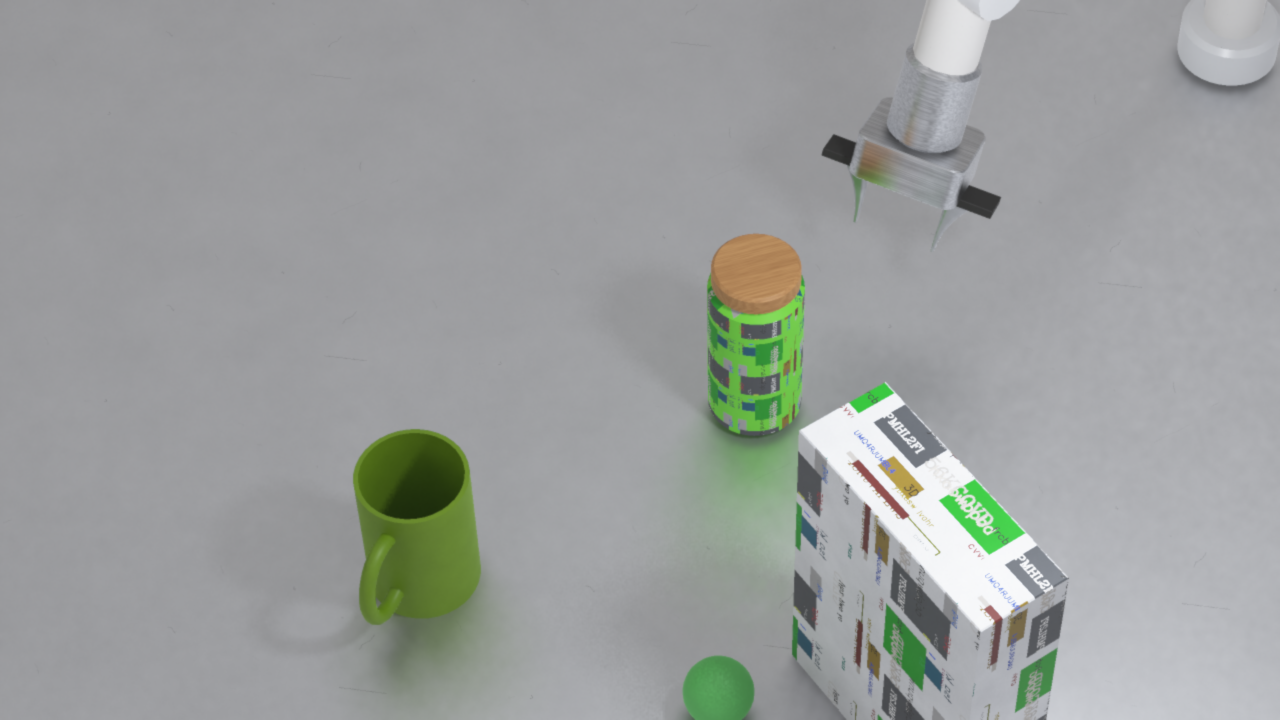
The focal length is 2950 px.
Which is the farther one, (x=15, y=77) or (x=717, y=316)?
(x=15, y=77)

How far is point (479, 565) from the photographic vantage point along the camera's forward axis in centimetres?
182.4

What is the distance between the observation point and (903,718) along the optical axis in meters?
1.679

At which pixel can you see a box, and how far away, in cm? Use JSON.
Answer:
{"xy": [915, 577], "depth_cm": 156.9}

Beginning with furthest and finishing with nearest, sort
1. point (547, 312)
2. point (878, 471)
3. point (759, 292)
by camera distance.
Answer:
1. point (547, 312)
2. point (759, 292)
3. point (878, 471)

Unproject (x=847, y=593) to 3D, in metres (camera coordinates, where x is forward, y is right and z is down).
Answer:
(1.664, 0.117, 0.132)

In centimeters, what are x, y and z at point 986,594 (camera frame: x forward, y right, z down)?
(154.3, 18.1, 12.3)

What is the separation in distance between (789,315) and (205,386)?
0.399 meters

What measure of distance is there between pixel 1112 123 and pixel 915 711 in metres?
0.566

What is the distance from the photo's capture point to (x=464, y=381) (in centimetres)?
192.8

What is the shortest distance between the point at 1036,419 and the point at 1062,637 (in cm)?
16.7

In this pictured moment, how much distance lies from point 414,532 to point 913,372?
1.224ft

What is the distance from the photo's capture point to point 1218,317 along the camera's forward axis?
1947mm

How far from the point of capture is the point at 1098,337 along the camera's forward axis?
1.938 m

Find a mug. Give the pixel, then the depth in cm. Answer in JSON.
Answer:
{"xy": [420, 549], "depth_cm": 175.5}

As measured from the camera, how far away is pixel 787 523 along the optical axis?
6.073 ft

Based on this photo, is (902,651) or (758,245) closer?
(902,651)

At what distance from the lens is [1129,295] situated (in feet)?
6.430

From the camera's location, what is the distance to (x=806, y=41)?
2113 mm
